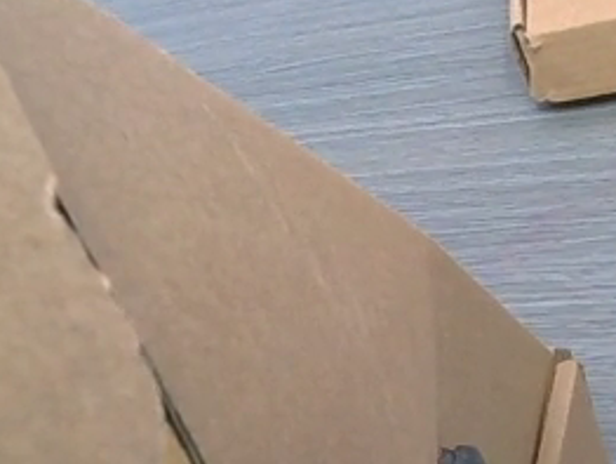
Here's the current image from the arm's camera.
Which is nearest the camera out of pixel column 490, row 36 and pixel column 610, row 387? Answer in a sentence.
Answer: It's pixel column 610, row 387.
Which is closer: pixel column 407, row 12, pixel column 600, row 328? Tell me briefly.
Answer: pixel column 600, row 328
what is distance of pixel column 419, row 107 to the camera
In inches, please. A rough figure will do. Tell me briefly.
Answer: Looks like 15 inches.
